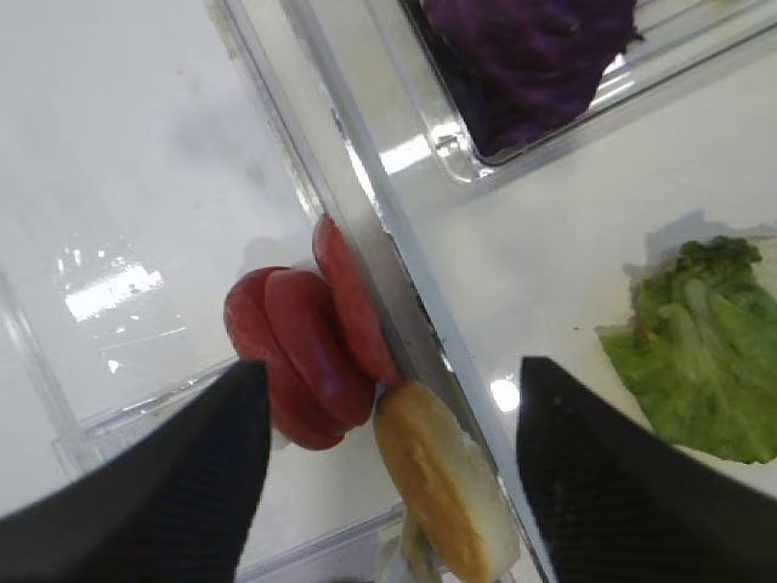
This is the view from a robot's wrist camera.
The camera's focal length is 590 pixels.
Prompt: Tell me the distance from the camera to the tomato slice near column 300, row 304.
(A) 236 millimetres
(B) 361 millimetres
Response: A

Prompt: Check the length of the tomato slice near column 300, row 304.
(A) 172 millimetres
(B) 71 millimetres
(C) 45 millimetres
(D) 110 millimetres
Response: B

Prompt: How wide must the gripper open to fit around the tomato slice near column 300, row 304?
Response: 21 millimetres

